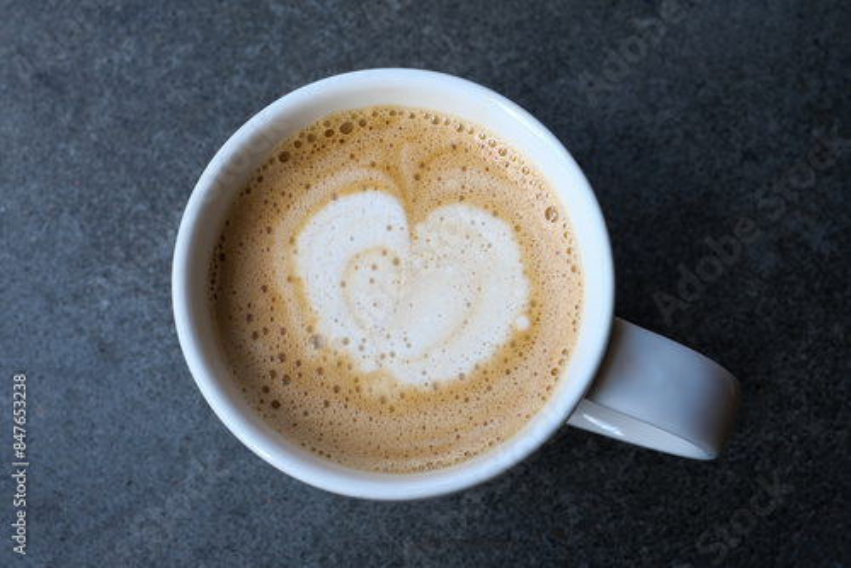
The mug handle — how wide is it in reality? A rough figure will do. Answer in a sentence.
I'd put it at 2 centimeters.
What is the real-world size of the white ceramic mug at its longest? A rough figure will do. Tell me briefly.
Maybe 12 centimeters.
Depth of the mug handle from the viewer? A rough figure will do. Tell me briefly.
Estimated at 27 centimeters.
